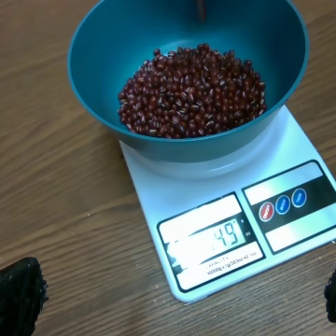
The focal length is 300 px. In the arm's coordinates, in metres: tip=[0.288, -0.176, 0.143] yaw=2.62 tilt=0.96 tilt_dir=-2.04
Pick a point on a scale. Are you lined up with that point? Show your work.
Scale: at (304, 153)
Going straight down, the gripper lands at: (205, 309)
Error right in the image ≈ 0.084 m
Error up in the image ≈ 0.116 m
Image right, in the arm's axes = (cos(yaw), sin(yaw)) = (cos(2.62), sin(2.62)) = (-0.867, 0.498)
Image up, in the arm's axes = (-sin(yaw), cos(yaw)) = (-0.498, -0.867)
Move = error right × image right + error up × image up = 0.084 × (-0.867, 0.498) + 0.116 × (-0.498, -0.867) = (-0.131, -0.059) m
Target = tip + move = (0.288, -0.176) + (-0.131, -0.059) = (0.157, -0.235) m
Distance to move = √((-0.131)² + (-0.059)²) = 0.144 m
Lined up (within 0.02 m)? 0.144 ≥ 0.02, so no
